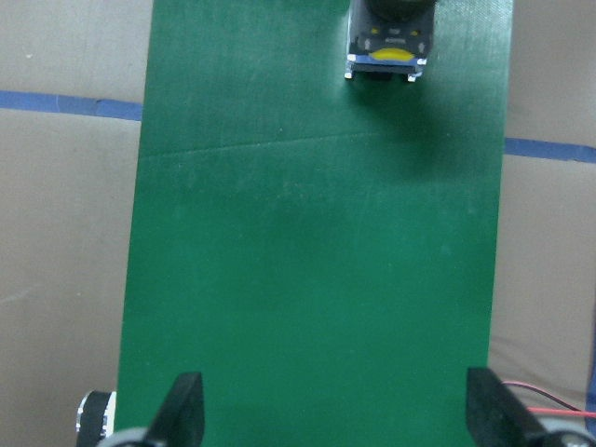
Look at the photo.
Prompt: Report the depth value at the spot at pixel (76, 295).
Options: 5.3 centimeters | 14.6 centimeters | 24.4 centimeters | 8.8 centimeters
Response: 24.4 centimeters

Prompt: Verify: the spot at pixel (482, 405) has smaller depth from the camera than the spot at pixel (568, 318).
Options: Yes | No
Response: Yes

Prompt: Tell me if the spot at pixel (562, 155) is beyond 50 centimeters from the camera.
Options: Yes | No
Response: No

Prompt: distance from camera to the spot at pixel (204, 327)?
Options: 17.3 centimeters | 26.9 centimeters
Response: 17.3 centimeters

Prompt: If I drew a straight line from the spot at pixel (222, 372) to the spot at pixel (568, 318), how long would it be?
Options: 11.2 centimeters | 20.2 centimeters
Response: 20.2 centimeters

Prompt: I'm wondering how far the spot at pixel (272, 277) is from the spot at pixel (76, 295).
Options: 13.6 centimeters | 7.7 centimeters | 4.3 centimeters
Response: 13.6 centimeters

Prompt: Depth of the spot at pixel (222, 372) from the viewer?
Options: 48.2 centimeters | 34.3 centimeters | 24.4 centimeters | 17.3 centimeters
Response: 17.3 centimeters

